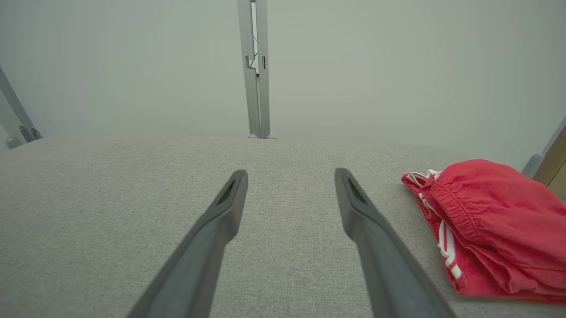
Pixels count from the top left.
Between the surface at (157, 178) and the surface at (298, 252), the more distant from the lens is the surface at (157, 178).
Between the garment at (490, 225) and the surface at (129, 130), the more distant from the lens is the surface at (129, 130).
Between the surface at (84, 230) and the surface at (78, 96), the more distant from the lens is the surface at (78, 96).
